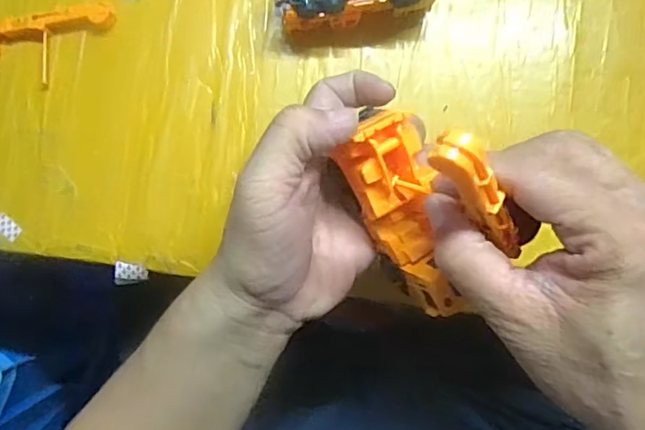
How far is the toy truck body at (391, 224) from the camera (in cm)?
26.1
